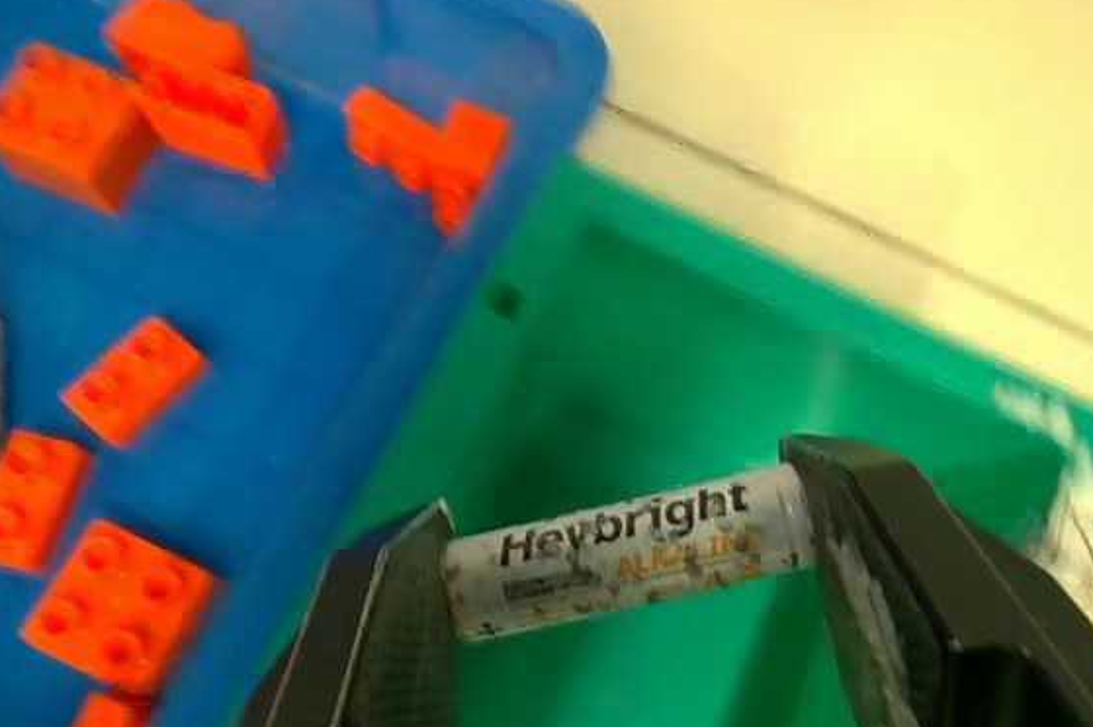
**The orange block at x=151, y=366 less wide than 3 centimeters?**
yes

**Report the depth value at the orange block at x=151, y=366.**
approx. 18.8 centimeters

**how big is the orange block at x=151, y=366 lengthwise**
approx. 3.0 centimeters

